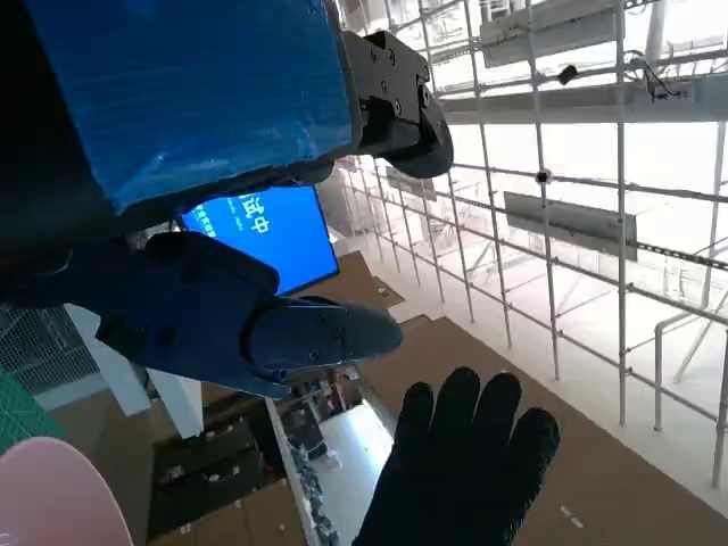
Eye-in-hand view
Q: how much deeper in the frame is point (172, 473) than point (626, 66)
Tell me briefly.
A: Subtracting the depth of point (626, 66) from that of point (172, 473) gives 0.41m.
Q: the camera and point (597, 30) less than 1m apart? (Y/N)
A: N.
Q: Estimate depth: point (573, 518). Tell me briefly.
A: Point (573, 518) appears at a camera distance of 2.00m.
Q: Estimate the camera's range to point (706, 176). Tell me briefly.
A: In camera coordinates, point (706, 176) has a depth of 2.24m.
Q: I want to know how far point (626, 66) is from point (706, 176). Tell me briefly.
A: Measured in 3D, the distance from point (626, 66) to point (706, 176) is 0.70m.
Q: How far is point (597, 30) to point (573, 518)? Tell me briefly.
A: Point (597, 30) and point (573, 518) sit about 2.40m from each other.
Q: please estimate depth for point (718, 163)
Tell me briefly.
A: The estimated depth of point (718, 163) from the camera is 2.16m.
